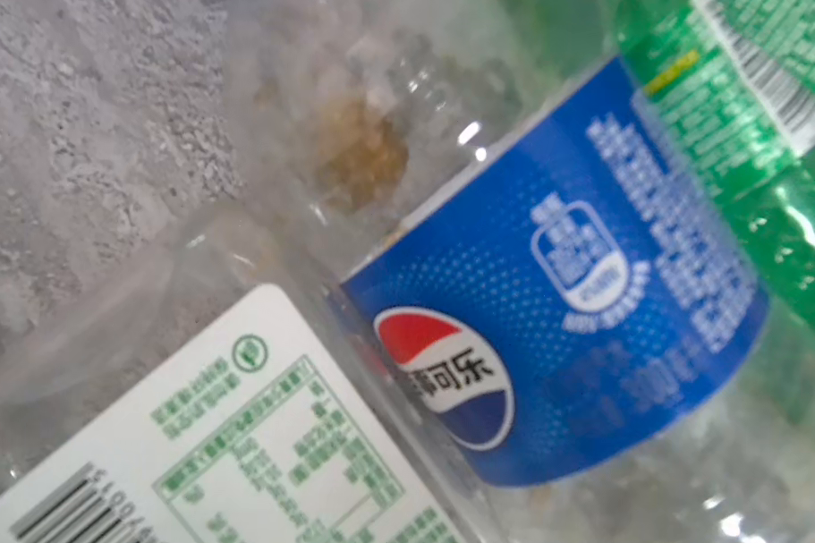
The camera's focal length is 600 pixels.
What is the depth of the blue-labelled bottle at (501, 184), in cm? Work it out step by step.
True span ≈ 4.7 cm
Edge pixels: (343, 283), (641, 98)
Apparent span = √((641 − 343)² + (283 − 98)²) = 351 px
Depth = focal length × true span / apparent span = 600 × 4.7 / 351 = 8.0 cm
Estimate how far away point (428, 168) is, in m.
0.080
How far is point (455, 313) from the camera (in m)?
0.083
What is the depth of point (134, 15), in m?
0.122
